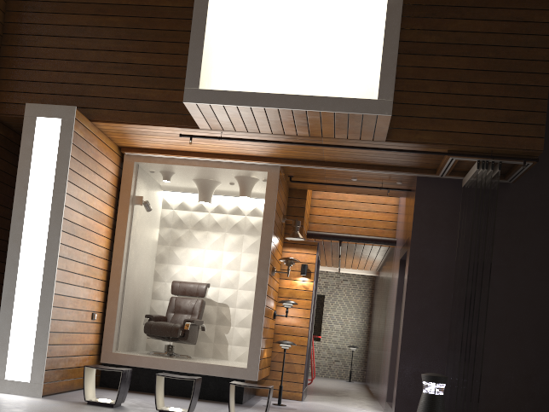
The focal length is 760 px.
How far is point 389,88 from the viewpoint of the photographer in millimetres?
7328

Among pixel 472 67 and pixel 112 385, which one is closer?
pixel 472 67

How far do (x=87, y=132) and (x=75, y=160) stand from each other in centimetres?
46

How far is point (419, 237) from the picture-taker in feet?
30.8

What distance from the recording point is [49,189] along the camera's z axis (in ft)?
25.9

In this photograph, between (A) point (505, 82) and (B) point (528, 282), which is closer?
(A) point (505, 82)

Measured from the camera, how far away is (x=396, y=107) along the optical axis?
8.25 meters

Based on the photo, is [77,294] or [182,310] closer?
[77,294]

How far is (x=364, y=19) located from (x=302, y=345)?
453 cm

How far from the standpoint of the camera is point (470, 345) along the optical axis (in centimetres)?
797

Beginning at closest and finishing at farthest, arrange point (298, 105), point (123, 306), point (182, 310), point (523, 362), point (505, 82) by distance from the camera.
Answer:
1. point (298, 105)
2. point (505, 82)
3. point (523, 362)
4. point (123, 306)
5. point (182, 310)

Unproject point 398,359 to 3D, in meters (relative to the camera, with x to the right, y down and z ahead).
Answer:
(1.53, 1.89, 9.26)

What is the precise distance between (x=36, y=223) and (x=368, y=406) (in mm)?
5838

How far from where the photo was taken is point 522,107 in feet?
26.7

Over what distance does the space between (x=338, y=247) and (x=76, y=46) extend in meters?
6.12

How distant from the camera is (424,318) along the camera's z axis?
363 inches

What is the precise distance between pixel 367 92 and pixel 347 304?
10.2 metres

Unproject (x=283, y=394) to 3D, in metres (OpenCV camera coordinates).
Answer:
(0.14, 2.71, 10.72)

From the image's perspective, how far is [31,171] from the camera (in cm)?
796

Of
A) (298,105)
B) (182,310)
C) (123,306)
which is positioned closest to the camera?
(298,105)

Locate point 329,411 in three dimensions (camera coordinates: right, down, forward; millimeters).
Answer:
(719, 2655, 9623)

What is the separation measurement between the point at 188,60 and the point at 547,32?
373 cm

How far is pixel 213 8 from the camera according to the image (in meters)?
7.89
